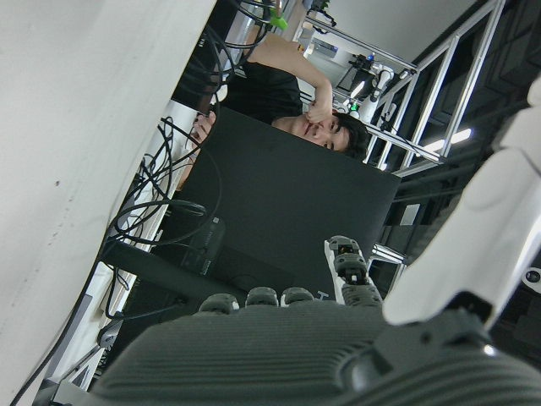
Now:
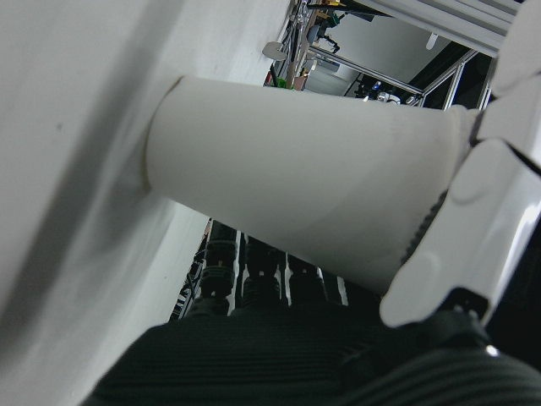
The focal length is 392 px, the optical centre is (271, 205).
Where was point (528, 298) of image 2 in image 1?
out of view
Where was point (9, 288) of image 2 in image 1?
out of view
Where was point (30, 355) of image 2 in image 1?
out of view
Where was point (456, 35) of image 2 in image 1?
out of view
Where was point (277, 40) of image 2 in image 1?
out of view
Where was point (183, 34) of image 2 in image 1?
out of view
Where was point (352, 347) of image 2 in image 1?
on the gripper
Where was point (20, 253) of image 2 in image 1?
out of view
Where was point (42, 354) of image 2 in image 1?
out of view
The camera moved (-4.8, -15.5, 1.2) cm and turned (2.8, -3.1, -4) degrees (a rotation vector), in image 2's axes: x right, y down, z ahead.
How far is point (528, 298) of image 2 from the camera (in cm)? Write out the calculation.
Same point in image 1: out of view, so can't triangulate
Depth ~ 8.5 cm
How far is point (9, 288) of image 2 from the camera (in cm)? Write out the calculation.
Same point in image 1: out of view, so can't triangulate
Depth ~ 10.2 cm
